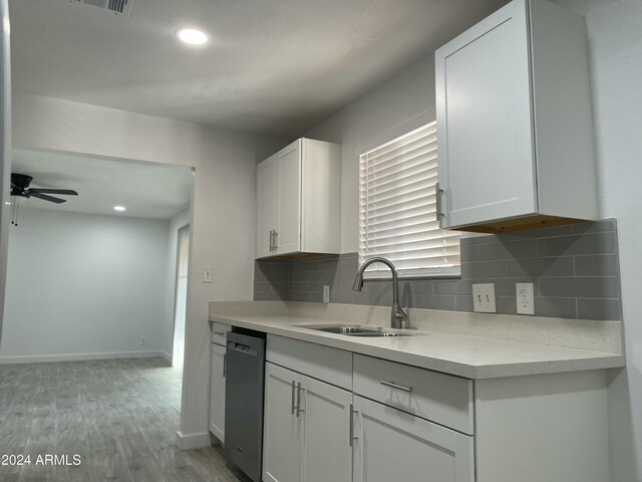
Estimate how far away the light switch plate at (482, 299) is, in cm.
198.9
